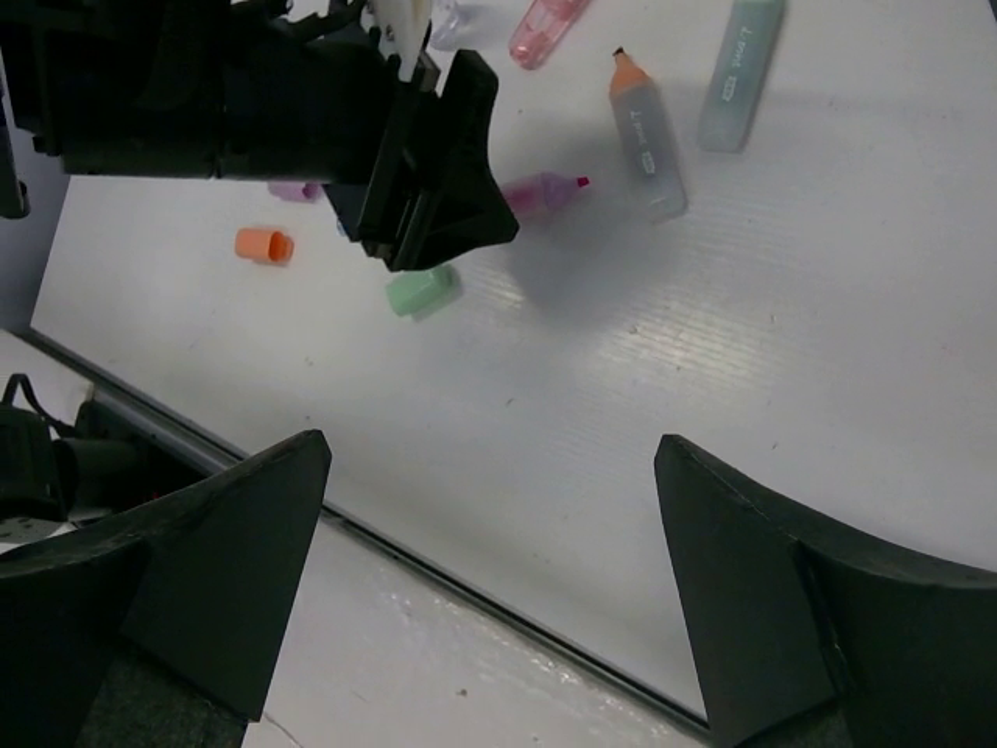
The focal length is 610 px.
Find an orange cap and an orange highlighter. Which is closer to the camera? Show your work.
Orange cap: at (260, 245), depth ≈ 44.8 cm
Orange highlighter: at (642, 123), depth ≈ 32.7 cm
Depths: 32.7 < 44.8
Closer: orange highlighter
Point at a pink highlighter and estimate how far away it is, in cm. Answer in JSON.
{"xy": [527, 50], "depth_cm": 36.9}
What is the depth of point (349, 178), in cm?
25.7
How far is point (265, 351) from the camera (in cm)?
45.8
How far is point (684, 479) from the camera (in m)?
0.13
